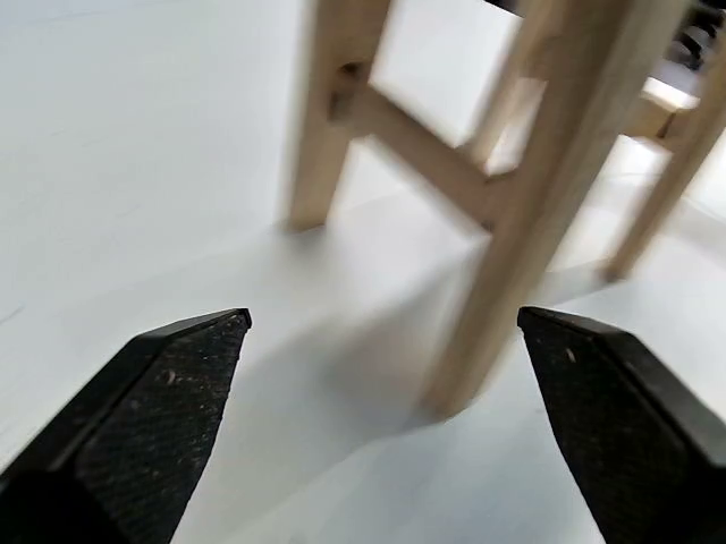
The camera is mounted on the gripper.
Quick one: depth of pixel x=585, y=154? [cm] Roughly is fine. Estimated at 10 centimetres.
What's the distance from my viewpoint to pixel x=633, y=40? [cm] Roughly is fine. Its depth is about 8 centimetres.
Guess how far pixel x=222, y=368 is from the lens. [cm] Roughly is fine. The camera is 9 centimetres from pixel x=222, y=368.
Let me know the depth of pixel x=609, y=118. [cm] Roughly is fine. Its depth is about 10 centimetres.
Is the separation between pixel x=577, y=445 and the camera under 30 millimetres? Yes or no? No
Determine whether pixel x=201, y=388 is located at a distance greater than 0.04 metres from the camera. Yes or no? Yes
